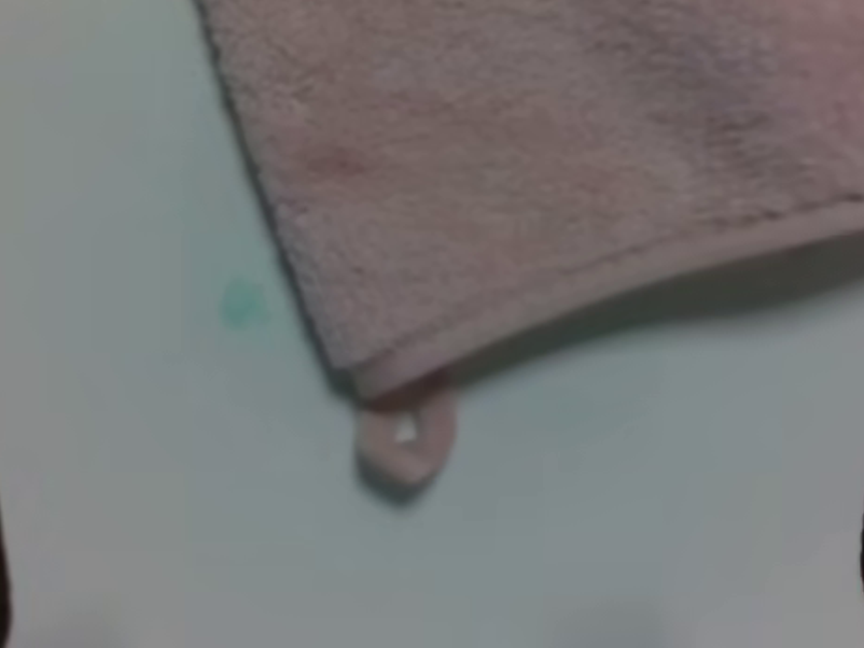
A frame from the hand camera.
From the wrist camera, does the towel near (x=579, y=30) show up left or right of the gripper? right
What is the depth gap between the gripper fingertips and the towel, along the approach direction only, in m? 0.100 metres
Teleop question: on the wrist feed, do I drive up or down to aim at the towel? up
